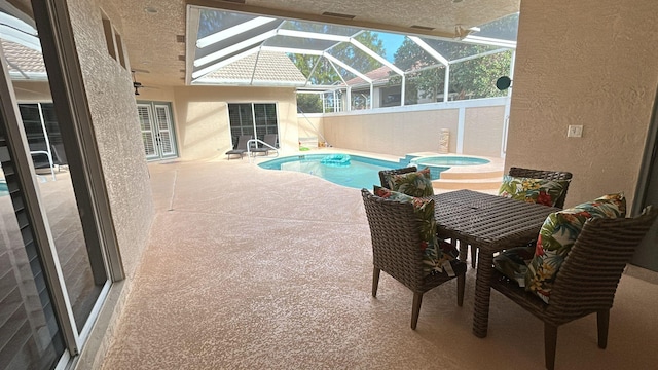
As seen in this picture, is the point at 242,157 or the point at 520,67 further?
the point at 242,157

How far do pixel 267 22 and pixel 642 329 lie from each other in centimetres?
560

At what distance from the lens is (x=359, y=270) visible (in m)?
2.39

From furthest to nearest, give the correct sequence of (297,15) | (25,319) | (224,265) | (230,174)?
(230,174)
(297,15)
(224,265)
(25,319)

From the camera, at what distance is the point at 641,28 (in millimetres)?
2064

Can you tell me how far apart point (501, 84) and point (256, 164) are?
6.21m

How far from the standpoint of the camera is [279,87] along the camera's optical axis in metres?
10.6

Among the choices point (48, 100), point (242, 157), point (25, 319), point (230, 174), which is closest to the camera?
point (25, 319)

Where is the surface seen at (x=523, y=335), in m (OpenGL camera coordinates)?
(1.12, -0.86, -1.65)

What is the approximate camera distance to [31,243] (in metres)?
1.32

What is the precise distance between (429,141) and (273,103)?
5.84 m

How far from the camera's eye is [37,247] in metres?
1.29

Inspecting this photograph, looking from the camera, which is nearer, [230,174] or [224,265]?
[224,265]

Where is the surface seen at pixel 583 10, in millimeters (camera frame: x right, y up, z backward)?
(2046, 1401, -2320)

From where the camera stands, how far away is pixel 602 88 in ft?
7.50

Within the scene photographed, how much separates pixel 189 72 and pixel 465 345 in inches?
287

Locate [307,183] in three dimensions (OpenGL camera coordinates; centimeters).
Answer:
(-40, 3, -552)

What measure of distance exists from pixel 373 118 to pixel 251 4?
24.9 ft

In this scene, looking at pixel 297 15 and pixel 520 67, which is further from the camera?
pixel 297 15

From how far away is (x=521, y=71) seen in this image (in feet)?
9.07

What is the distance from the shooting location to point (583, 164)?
2.48 meters

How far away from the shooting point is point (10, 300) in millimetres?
1329

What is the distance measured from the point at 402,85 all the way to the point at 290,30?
4.43 meters
